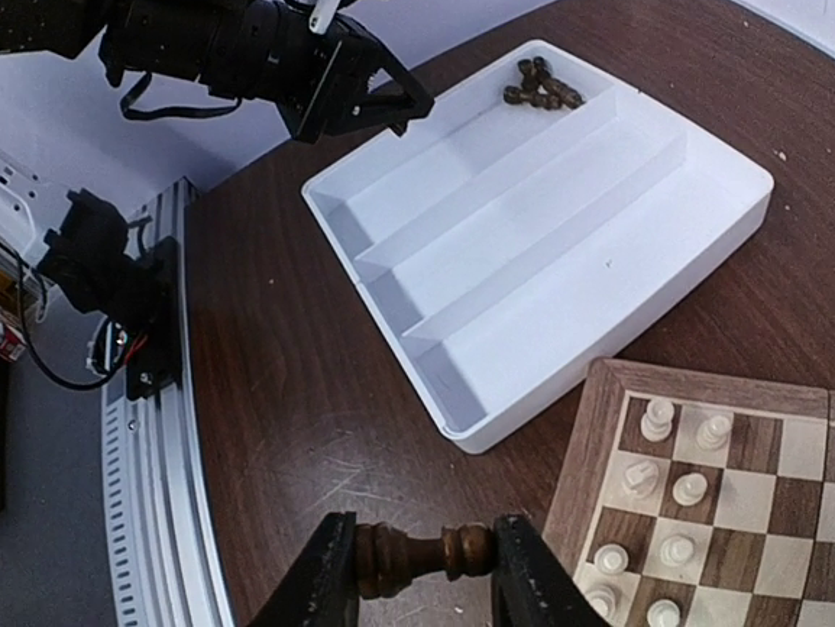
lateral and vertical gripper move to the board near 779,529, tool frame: 18 centimetres right; 10 centimetres down.
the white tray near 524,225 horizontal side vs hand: Right.
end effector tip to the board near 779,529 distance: 21 centimetres.
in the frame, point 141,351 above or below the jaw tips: Above.
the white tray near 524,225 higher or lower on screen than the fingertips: Higher.
